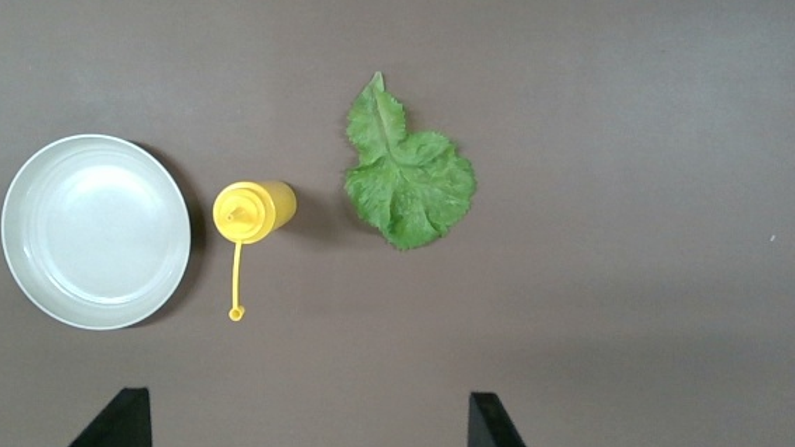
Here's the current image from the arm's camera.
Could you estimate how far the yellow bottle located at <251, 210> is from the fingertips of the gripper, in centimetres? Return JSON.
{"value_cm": 25}
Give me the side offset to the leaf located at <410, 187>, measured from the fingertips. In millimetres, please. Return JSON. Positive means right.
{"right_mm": 73}
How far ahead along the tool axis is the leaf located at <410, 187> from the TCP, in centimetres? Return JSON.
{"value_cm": 37}
